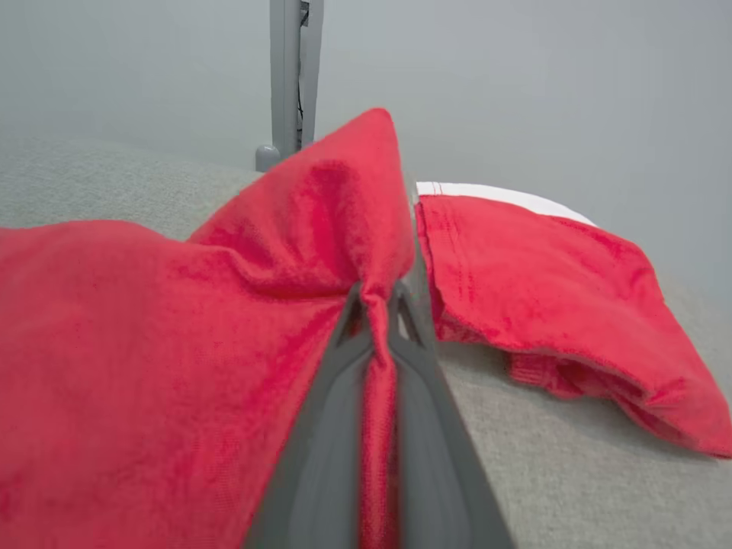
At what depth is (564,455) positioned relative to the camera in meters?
0.159

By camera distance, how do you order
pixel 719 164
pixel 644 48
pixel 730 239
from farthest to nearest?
pixel 730 239 → pixel 719 164 → pixel 644 48

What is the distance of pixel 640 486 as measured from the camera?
15.4 centimetres

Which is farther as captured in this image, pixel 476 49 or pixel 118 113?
pixel 118 113

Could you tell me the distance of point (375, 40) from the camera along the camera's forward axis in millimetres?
467

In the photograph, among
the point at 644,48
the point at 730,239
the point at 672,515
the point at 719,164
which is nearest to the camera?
the point at 672,515

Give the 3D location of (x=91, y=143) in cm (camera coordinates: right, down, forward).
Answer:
(-22.4, -10.7, 30.8)

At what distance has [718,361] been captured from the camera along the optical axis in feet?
0.736

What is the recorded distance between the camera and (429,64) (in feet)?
1.558

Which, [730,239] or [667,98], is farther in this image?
[730,239]

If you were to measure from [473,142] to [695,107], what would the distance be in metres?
0.291

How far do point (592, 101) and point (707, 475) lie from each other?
0.471 meters

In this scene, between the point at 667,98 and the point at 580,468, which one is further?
the point at 667,98

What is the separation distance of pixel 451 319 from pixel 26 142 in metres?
0.347

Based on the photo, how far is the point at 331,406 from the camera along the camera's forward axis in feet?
0.229

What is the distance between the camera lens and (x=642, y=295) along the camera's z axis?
219 mm

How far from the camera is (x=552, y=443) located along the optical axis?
0.162 m

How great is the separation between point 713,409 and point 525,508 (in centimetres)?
9.8

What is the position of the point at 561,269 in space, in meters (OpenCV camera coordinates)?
(0.104, -0.003, 0.194)

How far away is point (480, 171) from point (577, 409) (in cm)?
45.1

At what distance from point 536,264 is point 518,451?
0.091m

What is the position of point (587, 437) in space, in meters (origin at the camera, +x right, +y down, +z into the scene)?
(0.102, 0.075, 0.166)

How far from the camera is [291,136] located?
22.65 inches
